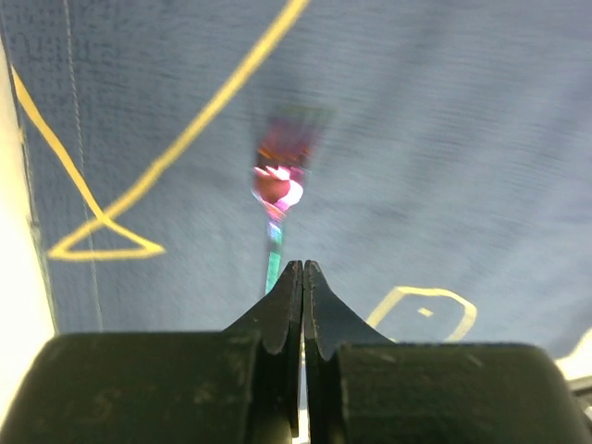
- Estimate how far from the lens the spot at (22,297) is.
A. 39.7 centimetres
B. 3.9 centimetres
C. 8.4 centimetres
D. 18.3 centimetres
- D.
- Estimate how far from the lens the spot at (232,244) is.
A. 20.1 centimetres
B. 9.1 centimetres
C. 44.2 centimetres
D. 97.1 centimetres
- A.
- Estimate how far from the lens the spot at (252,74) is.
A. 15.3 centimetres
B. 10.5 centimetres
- A.
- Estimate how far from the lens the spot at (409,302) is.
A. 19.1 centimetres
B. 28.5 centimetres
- B.
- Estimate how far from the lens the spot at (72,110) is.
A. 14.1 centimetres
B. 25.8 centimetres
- A.
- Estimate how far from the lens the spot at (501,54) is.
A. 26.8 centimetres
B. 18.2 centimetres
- B.
